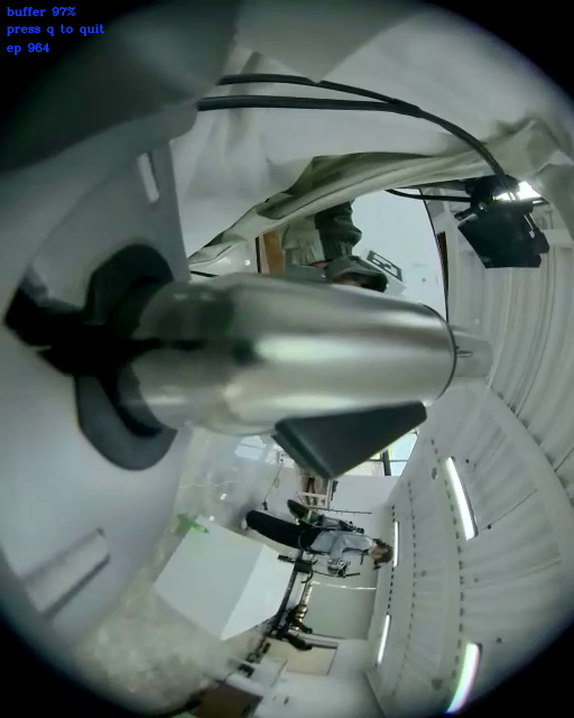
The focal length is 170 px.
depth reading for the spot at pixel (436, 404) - 2.37 meters
